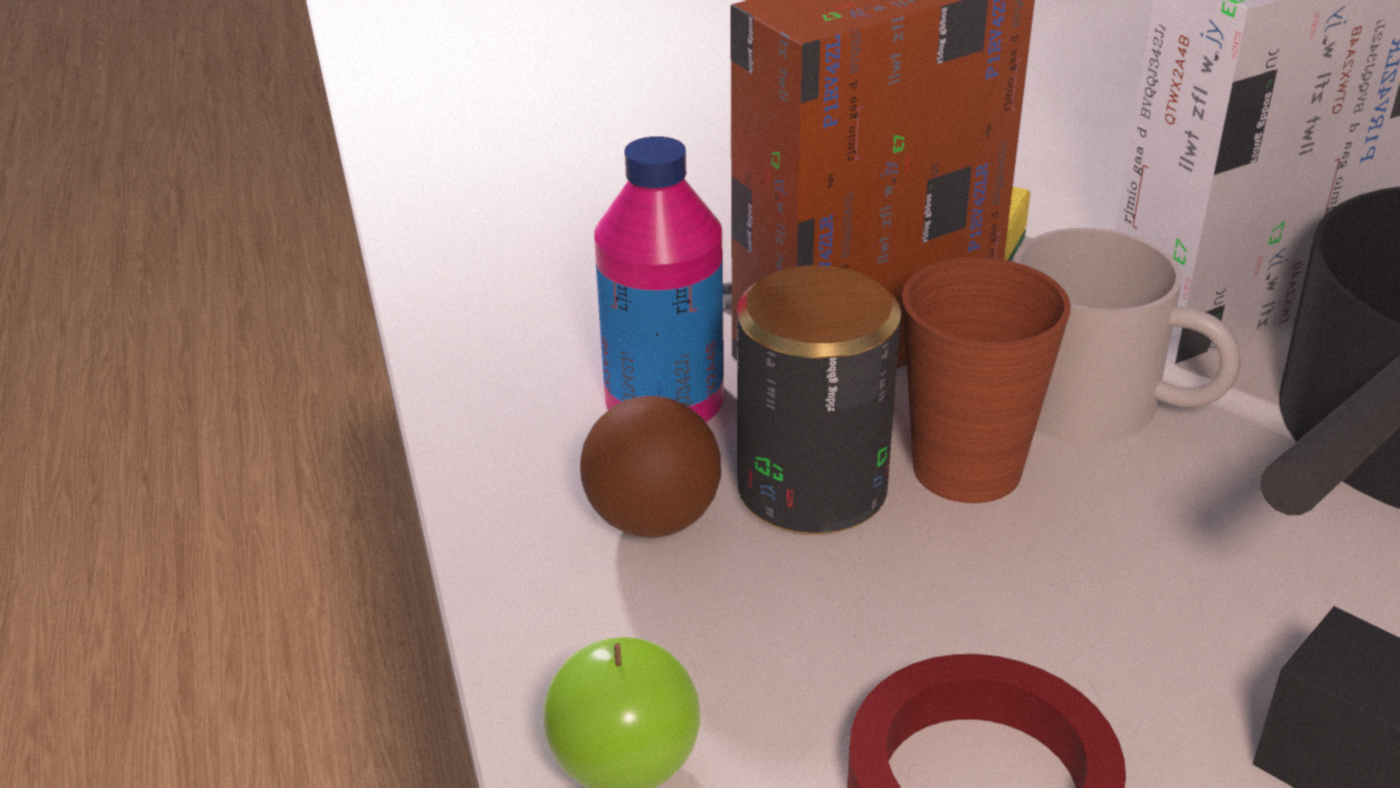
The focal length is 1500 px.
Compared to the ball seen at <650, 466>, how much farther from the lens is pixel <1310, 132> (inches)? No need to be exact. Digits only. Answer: 4
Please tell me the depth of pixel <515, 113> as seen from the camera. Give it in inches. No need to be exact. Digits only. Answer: 43
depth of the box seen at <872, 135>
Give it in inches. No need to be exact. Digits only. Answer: 29
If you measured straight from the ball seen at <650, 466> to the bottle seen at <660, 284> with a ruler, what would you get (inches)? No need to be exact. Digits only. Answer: 4
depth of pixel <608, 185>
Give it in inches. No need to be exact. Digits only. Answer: 40
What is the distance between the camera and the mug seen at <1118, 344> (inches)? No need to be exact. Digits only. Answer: 29
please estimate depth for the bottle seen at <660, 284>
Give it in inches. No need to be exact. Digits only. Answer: 29
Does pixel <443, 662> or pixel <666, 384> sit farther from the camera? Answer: pixel <443, 662>
